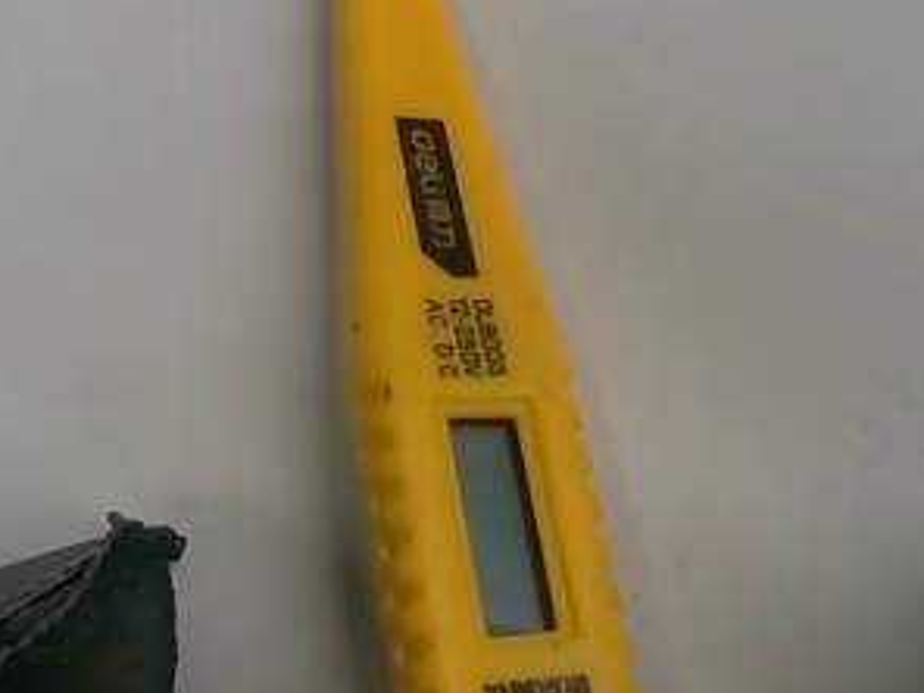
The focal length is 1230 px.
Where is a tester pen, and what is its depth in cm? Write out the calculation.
Location: (482, 488)
Edges: (371, 497), (585, 454)
Span in pixels = sqrt((585 - 371)^2 + (497 - 454)^2) = 218 px
Physical span ≈ 1.7 cm
Distance from the camera = focal length * physical span / span in pixels = 1230 * 1.7 / 218 = 9.6 cm
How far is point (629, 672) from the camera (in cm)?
9.1
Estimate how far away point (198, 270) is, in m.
0.102
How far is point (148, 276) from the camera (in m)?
0.102
